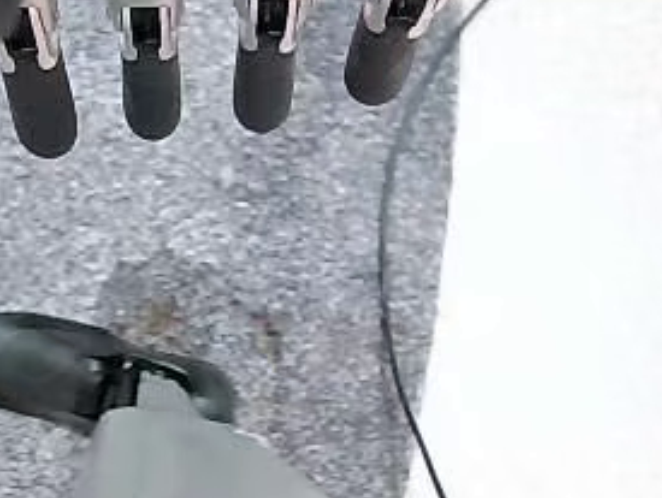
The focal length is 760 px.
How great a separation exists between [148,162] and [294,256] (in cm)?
13.3

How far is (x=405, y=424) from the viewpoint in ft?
2.019

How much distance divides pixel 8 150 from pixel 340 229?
0.848ft

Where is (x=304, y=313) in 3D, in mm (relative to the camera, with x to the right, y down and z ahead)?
(-20, 51, 591)

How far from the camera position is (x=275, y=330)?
58.3 cm

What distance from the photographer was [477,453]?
0.640 metres

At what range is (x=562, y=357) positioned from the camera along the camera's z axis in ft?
2.185

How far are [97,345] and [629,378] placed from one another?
442 millimetres

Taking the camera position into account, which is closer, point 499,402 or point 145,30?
point 145,30

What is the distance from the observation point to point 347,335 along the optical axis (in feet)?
1.974

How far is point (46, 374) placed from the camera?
495mm

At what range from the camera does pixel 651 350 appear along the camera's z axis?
692 millimetres

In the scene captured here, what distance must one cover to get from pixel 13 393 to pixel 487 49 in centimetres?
46.5

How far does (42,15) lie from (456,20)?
0.571 metres

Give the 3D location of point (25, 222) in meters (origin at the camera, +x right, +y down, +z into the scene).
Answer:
(-0.221, -0.020, 0.530)

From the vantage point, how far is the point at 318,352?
1.946 ft

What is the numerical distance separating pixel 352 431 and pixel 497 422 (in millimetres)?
123

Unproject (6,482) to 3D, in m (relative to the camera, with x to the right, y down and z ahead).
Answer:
(-0.233, 0.170, 0.514)

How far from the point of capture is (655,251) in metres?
0.702
